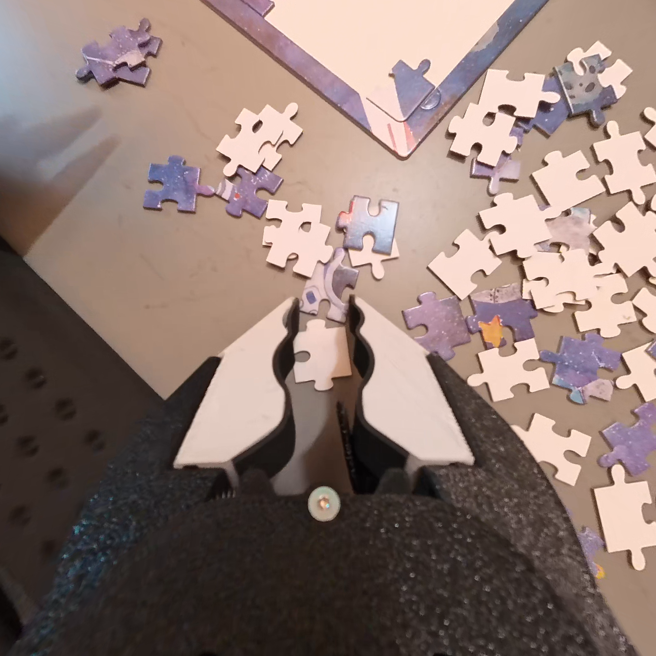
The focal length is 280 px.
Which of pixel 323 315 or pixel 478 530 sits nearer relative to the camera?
pixel 478 530

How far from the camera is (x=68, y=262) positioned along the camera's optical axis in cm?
16.0

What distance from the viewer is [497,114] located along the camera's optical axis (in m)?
0.159

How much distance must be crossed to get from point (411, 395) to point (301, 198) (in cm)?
13.1

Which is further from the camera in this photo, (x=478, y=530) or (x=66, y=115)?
(x=66, y=115)

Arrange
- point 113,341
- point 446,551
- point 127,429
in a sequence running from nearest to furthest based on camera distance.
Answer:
point 446,551
point 127,429
point 113,341

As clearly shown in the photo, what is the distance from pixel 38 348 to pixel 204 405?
12.8cm

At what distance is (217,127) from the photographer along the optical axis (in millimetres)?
165

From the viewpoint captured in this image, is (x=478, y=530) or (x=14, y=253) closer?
(x=478, y=530)

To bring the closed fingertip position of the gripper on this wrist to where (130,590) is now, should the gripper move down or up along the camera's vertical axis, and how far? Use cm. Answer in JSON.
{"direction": "down", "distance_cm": 5.5}

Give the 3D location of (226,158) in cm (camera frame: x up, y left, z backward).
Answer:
(10.1, 6.0, -16.4)

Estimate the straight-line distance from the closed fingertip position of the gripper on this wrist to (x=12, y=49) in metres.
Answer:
0.252

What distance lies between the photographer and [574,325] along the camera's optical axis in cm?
15.1

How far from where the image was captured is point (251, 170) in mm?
159

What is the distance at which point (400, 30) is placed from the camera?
6.58 inches

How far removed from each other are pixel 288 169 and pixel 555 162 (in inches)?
6.04

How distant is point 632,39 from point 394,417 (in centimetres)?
27.0

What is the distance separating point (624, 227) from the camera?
150 mm

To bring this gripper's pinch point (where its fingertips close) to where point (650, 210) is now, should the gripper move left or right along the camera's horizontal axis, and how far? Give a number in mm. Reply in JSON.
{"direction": "right", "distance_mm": 180}

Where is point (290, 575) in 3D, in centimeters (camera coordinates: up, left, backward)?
(-3.9, 0.6, -4.3)

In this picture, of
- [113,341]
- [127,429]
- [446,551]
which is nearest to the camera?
[446,551]

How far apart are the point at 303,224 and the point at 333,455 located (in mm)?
130

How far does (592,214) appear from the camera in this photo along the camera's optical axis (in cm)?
15.5

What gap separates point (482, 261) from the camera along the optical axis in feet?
0.506

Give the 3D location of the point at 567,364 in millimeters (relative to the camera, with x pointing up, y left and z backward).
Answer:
(-20, -129, -148)

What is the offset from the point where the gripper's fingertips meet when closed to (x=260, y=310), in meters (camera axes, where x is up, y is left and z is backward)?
(-0.005, 0.037, -0.004)

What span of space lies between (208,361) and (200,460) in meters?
0.036
